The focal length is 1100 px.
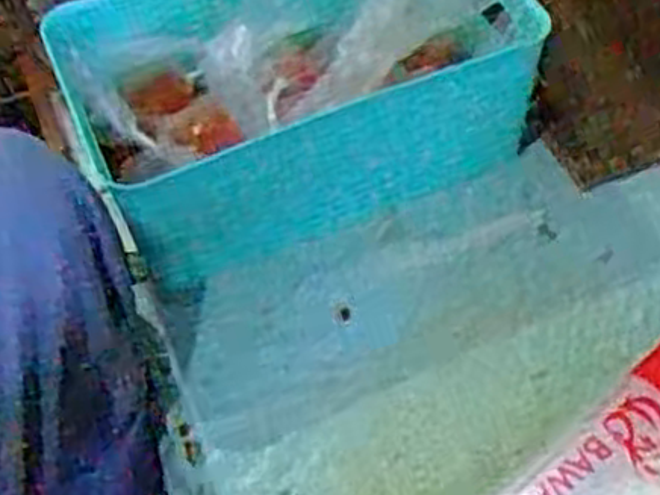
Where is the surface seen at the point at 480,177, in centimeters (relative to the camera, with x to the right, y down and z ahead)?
(9.8, -4.5, 71.4)

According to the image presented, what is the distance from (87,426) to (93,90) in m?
0.227

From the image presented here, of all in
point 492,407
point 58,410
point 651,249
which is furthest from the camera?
point 651,249

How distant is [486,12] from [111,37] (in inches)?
9.38

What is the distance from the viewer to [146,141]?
710 mm

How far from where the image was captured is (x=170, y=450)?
1.962 ft

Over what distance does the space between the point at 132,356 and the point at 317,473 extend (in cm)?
11.7

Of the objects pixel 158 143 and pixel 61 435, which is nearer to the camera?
pixel 61 435

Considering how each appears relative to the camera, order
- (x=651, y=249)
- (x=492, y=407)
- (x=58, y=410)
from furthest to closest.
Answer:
(x=651, y=249)
(x=492, y=407)
(x=58, y=410)

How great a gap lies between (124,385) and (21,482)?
0.225 feet

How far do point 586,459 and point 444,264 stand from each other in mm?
155

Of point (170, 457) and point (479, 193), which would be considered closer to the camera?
point (170, 457)

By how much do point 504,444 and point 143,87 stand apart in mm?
313

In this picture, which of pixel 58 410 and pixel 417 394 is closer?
pixel 58 410

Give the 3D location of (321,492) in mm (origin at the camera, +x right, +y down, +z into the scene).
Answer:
(-4, 129, 587)

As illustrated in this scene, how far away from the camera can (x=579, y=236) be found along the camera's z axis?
0.691m

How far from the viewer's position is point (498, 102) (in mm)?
704

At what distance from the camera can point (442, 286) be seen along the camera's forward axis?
0.667 metres

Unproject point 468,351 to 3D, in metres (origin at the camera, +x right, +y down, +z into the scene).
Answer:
(0.081, 0.060, 0.643)

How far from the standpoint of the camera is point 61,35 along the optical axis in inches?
25.87

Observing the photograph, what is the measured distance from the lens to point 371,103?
0.652 meters

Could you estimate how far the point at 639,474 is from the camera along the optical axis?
575mm

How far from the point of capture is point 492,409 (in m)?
0.618
